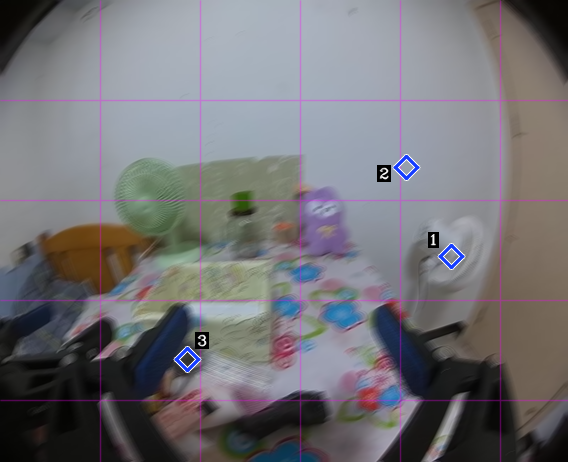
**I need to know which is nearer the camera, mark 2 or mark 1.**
mark 1

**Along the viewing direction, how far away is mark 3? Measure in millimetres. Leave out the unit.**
230

